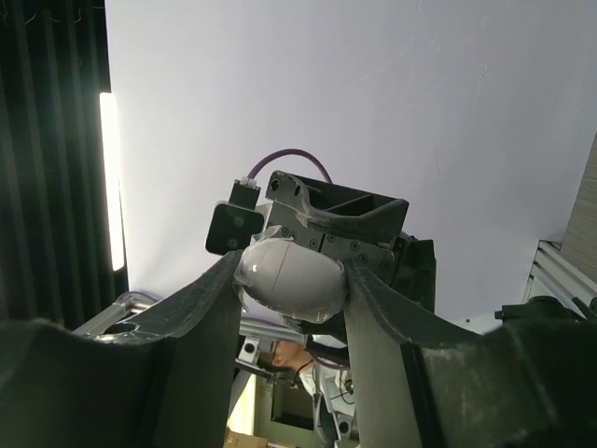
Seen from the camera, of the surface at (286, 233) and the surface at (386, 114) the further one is the surface at (386, 114).
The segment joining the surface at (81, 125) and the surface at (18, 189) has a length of 49.8 cm.
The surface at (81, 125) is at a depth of 200.2 cm.
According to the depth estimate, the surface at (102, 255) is 226.3 cm from the camera.
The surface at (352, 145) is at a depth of 72.1 cm.
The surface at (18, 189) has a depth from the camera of 170.4 cm.
